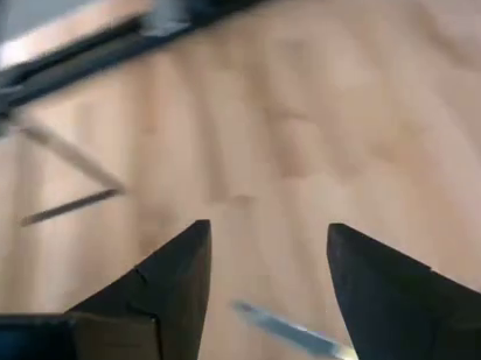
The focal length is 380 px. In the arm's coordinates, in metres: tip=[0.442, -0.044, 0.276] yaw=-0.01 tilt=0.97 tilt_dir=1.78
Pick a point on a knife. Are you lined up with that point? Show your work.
Knife: pixel (321, 347)
Spot straight below the gripper: (344, 356)
Offset right in the image: about -0.017 m
Offset up in the image: about 0.007 m
Image right, in the arm's axes = (cos(yaw), sin(yaw)) = (cos(-0.01), sin(-0.01)) = (1.000, -0.010)
Image up, in the arm's axes = (-sin(yaw), cos(yaw)) = (0.010, 1.000)
Move = offset right * image right + offset up * image up = -0.017 * (1.000, -0.010) + 0.007 * (0.010, 1.000) = (-0.017, 0.007) m
New position = tip + move = (0.442, -0.044) + (-0.017, 0.007) = (0.425, -0.037) m
Length of the move = sqrt((-0.017)^2 + 0.007^2) = 0.018 m
Lined up (within 0.02 m)? 0.018 < 0.02, so yes
